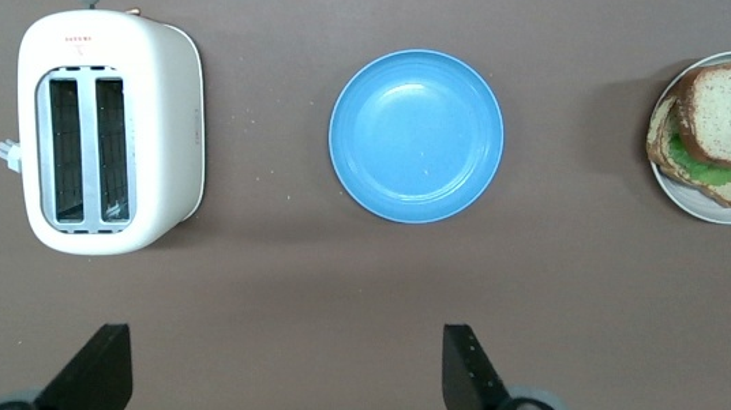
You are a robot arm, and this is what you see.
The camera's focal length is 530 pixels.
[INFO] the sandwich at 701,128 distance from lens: 21.2 inches
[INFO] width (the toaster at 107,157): 7.2 inches
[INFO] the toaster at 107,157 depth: 19.3 inches
